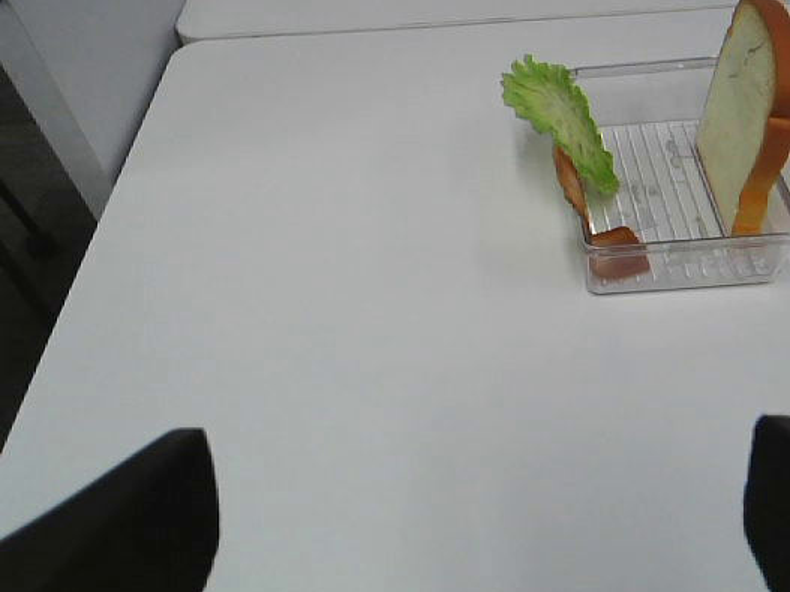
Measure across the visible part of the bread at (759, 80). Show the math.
True span ≈ 14.1 cm
Edges: (723, 222), (780, 3)
Span in the image = √((780 - 723)² + (222 - 3)²) = 226 px
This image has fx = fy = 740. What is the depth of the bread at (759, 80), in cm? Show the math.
Depth = focal length · true span / span in the image = 740 · 14.1 / 226 = 46.2 cm
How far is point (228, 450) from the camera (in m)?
0.418
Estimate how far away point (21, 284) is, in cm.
141.1
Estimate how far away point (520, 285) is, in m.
0.489
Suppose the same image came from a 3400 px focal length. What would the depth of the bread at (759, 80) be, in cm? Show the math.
Depth = focal length · true span / span in the image = 3400 · 14.1 / 226 = 212.1 cm
